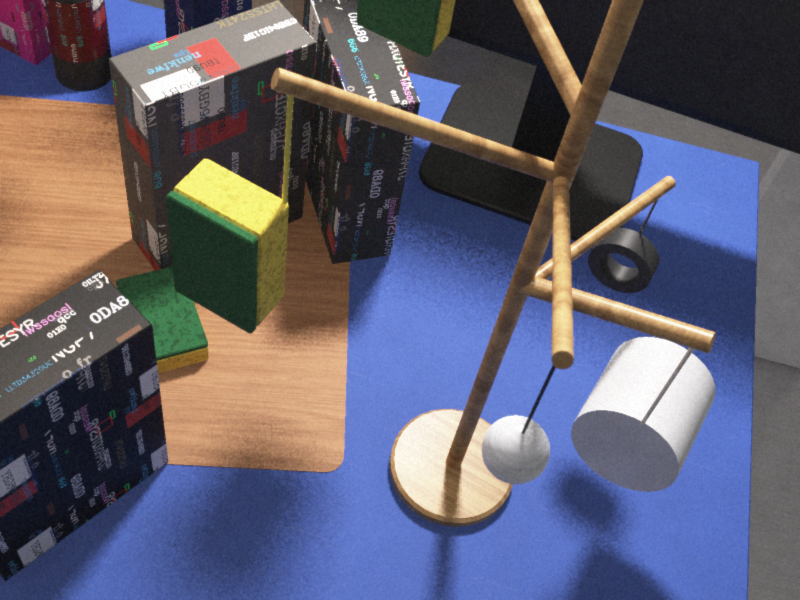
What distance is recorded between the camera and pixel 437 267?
1.02 meters

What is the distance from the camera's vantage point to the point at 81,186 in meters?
1.02

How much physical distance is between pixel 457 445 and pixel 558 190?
13.35 inches

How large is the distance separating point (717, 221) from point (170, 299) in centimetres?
57.9

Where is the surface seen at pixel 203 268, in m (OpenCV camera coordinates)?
(-0.116, -0.019, 0.613)

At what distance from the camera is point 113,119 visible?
1081mm

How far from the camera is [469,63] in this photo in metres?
2.58

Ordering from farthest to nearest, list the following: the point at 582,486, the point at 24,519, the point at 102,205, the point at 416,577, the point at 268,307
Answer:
the point at 102,205, the point at 582,486, the point at 416,577, the point at 24,519, the point at 268,307

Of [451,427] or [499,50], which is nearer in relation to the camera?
[451,427]

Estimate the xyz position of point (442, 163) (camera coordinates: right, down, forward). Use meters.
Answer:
(0.045, -0.144, 1.092)

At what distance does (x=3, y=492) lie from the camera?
2.308 feet

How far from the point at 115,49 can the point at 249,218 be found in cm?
65.3

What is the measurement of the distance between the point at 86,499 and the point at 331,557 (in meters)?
0.20

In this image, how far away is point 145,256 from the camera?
98.4 cm

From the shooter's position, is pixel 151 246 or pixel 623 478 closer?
pixel 623 478

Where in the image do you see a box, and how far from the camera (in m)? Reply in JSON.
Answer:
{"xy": [210, 114], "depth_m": 0.841}

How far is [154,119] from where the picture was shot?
31.73 inches

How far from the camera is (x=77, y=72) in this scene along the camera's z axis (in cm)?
107.8

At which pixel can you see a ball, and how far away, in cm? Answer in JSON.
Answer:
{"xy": [515, 450], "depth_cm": 47.3}
